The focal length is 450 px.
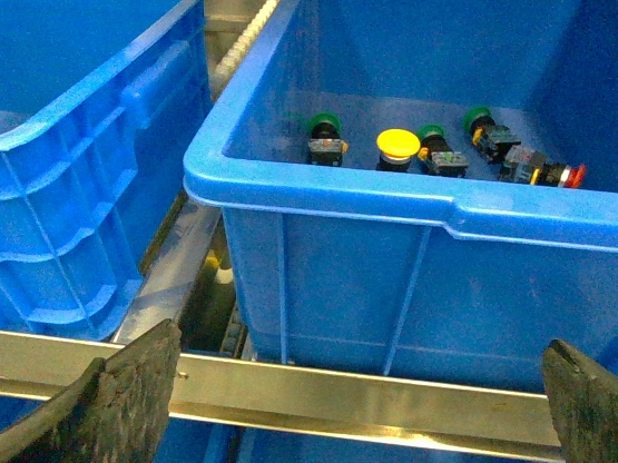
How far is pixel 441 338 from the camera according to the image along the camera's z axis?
250 mm

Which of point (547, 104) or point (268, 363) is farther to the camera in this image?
point (547, 104)

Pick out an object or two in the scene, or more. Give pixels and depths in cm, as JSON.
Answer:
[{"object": "metal frame rail", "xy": [365, 388], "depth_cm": 27.4}, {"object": "yellow button", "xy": [398, 140], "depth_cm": 42.2}]

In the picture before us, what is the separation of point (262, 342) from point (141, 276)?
0.384ft

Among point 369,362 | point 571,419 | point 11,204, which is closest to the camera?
point 571,419

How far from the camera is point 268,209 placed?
0.19 metres

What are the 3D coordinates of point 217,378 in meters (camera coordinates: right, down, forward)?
(-0.059, 0.095, 0.285)

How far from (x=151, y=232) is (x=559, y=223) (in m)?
0.30

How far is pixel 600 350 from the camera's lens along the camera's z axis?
0.792 ft

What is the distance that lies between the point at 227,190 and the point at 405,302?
0.11m

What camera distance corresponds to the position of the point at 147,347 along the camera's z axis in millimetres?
91

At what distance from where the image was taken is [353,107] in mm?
613

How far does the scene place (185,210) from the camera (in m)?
0.39

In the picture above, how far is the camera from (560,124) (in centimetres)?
54.0

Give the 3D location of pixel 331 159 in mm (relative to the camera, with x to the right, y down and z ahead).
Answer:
(24, -78, 484)

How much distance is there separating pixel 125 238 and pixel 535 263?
0.26m

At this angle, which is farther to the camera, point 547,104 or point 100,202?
point 547,104

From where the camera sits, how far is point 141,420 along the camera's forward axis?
8.3cm
